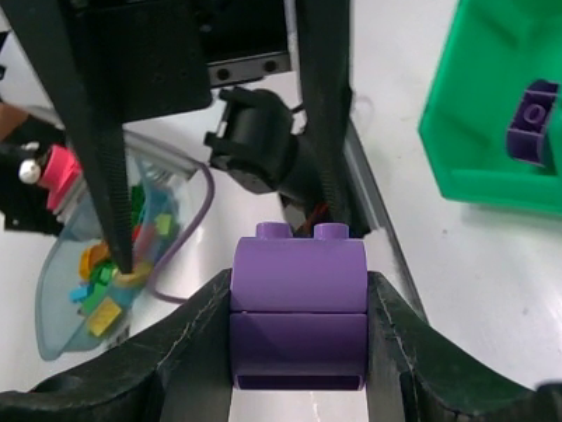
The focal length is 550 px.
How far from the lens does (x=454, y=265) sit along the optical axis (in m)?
0.44

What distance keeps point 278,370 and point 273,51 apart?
5.51 inches

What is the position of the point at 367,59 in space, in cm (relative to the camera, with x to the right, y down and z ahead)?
(10.3, -17.9, 64.5)

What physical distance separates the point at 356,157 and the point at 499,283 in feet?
0.77

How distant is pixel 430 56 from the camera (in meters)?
0.56

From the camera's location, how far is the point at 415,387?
0.232 ft

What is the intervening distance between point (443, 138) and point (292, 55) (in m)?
0.23

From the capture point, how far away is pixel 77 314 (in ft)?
3.24

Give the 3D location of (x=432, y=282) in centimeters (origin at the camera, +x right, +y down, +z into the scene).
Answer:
(12.7, 6.0, 45.4)

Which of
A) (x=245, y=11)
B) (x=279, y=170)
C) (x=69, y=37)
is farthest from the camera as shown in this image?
(x=279, y=170)

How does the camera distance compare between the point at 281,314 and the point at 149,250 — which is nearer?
the point at 281,314

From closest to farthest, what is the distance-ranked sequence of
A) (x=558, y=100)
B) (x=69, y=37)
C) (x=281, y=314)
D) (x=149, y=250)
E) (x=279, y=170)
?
(x=281, y=314) < (x=69, y=37) < (x=558, y=100) < (x=279, y=170) < (x=149, y=250)

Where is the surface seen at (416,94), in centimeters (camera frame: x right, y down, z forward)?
(13.9, -11.9, 55.2)

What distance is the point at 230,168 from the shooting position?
1.739 ft

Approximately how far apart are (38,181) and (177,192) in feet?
2.31

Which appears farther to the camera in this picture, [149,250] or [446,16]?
[149,250]

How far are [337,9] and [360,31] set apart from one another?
53.1 cm

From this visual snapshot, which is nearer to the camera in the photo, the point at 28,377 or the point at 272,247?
the point at 272,247

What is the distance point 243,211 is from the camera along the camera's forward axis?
0.75 m

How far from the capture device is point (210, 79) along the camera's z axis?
22.7 centimetres

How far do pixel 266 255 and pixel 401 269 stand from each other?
1.218ft

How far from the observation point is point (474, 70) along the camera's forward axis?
0.42 m

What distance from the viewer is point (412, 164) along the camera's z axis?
20.55 inches
